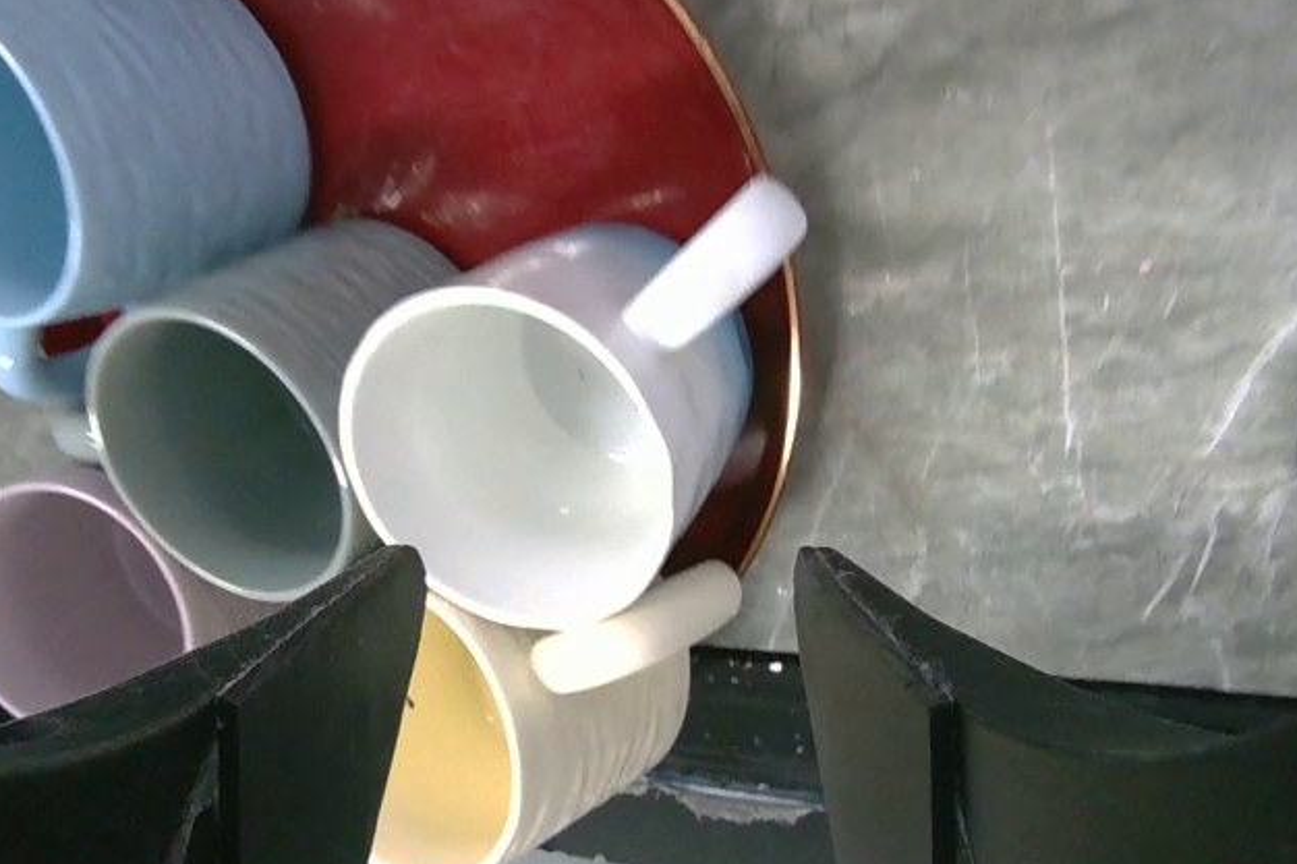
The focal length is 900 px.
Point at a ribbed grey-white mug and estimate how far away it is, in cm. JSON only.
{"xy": [286, 301], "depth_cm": 23.9}
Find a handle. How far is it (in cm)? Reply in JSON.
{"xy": [744, 243], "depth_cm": 18.1}
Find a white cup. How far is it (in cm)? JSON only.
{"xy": [550, 380], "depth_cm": 26.4}
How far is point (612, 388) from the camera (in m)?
0.267
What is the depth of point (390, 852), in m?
0.258
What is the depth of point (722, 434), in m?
0.223
